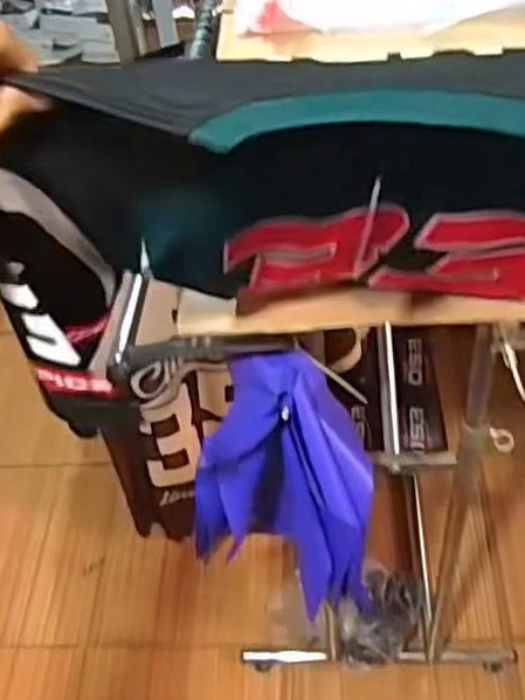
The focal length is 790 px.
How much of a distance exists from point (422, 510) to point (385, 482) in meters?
0.094

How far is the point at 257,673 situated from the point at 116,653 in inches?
10.72

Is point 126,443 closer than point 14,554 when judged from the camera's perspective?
Yes

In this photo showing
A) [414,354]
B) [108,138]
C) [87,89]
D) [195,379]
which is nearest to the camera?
[87,89]

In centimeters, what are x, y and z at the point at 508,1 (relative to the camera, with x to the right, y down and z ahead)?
(31.5, -44.7, 96.9)

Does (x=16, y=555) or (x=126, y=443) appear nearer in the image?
(x=126, y=443)

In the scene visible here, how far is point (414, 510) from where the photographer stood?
1644 mm

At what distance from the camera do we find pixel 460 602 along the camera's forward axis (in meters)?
1.542

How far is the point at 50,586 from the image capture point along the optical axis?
1.650 meters

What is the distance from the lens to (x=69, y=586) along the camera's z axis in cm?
164.8

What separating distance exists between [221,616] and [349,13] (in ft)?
3.665

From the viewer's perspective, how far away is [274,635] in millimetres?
1526

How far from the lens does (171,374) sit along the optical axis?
133.9 cm

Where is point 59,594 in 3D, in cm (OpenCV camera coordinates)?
(-40.1, 48.0, 163.7)

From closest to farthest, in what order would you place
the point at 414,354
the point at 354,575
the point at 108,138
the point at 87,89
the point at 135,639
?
the point at 87,89
the point at 108,138
the point at 354,575
the point at 135,639
the point at 414,354

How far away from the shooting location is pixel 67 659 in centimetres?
155.2

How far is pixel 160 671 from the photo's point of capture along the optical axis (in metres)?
1.523

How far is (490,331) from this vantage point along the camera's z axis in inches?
30.77

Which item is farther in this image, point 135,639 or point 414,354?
point 414,354

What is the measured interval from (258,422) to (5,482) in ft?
3.843

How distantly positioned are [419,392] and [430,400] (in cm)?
3.2

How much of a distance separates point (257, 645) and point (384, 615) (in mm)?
258

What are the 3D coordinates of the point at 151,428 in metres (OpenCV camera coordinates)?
(-0.189, 0.132, 1.382)
